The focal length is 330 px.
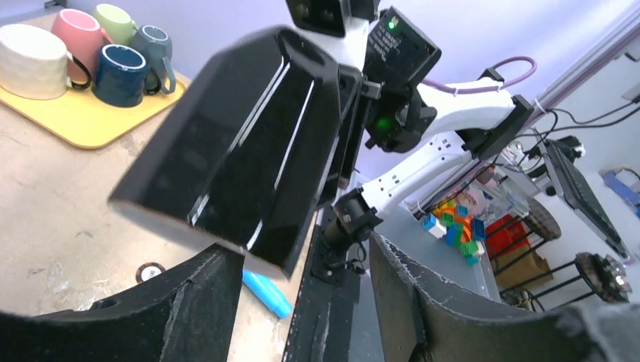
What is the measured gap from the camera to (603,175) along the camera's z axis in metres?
2.416

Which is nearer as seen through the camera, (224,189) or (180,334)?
(180,334)

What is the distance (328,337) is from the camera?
54.9 cm

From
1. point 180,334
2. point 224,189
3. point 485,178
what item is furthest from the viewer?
point 485,178

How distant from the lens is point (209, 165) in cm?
11.7

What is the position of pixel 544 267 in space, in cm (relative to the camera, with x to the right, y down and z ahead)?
(168.5, 65.2, 240.5)

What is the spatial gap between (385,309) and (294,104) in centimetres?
8.9

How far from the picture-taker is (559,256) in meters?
2.523

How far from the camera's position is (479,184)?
1059 mm

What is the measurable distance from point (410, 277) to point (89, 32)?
2.340ft

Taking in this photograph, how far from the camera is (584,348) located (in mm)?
32

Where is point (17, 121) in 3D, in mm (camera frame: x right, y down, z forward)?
(-473, -93, 514)

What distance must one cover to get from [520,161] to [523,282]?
6.560 feet

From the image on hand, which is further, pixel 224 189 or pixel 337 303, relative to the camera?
pixel 337 303

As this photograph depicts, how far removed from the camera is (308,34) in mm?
233

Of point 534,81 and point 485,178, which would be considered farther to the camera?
point 485,178

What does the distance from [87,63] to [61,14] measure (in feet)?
0.265

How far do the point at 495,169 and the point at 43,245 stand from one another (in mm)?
1043

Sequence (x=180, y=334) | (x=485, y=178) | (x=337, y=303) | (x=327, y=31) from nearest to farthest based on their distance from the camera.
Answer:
(x=180, y=334) → (x=327, y=31) → (x=337, y=303) → (x=485, y=178)

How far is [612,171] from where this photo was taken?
2383mm

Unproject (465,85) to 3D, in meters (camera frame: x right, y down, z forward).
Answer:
(0.194, -0.127, 0.433)

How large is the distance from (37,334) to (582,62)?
0.866m

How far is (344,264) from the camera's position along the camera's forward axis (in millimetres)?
669
